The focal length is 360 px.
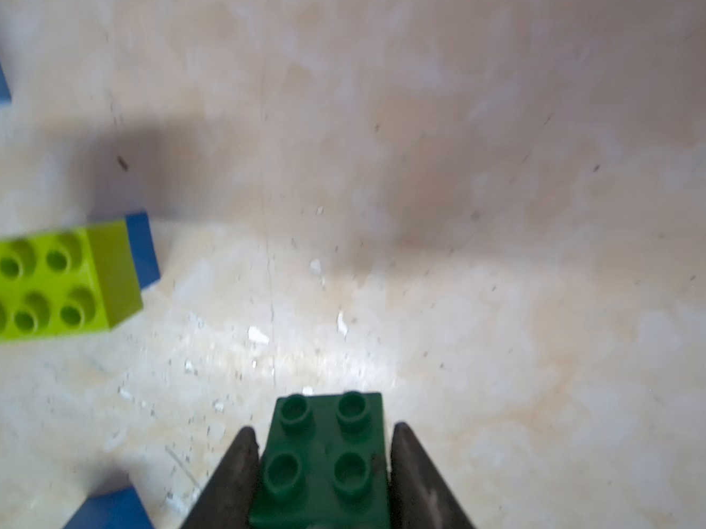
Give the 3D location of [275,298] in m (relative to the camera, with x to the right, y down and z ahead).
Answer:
(-0.037, 0.014, 0.166)

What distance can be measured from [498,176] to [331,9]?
3.66 inches

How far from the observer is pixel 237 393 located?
17.8 cm

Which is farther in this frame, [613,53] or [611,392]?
[611,392]

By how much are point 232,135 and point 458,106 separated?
9.5 centimetres

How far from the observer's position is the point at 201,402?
7.05 inches

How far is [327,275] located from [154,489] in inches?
5.84

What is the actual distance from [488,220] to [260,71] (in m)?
0.11

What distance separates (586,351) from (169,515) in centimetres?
22.4

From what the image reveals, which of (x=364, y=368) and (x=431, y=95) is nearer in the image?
(x=431, y=95)

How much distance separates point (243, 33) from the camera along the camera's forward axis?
14.0cm

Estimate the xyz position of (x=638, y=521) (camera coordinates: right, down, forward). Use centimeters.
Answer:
(13.3, 11.2, 18.8)

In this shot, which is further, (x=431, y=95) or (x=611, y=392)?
(x=611, y=392)

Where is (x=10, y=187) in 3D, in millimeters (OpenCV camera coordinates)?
(-164, -34, 156)

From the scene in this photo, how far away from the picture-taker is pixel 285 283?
0.539ft

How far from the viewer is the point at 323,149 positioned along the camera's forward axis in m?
0.15

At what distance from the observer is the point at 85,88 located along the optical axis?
14.5 cm

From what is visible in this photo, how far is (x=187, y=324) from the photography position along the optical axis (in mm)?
170

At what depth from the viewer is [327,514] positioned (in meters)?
0.08

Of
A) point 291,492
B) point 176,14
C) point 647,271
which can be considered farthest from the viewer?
point 647,271

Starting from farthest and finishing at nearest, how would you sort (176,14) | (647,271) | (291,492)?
1. (647,271)
2. (176,14)
3. (291,492)

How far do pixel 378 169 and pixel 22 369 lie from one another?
0.21m

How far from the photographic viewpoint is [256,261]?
16.2 centimetres
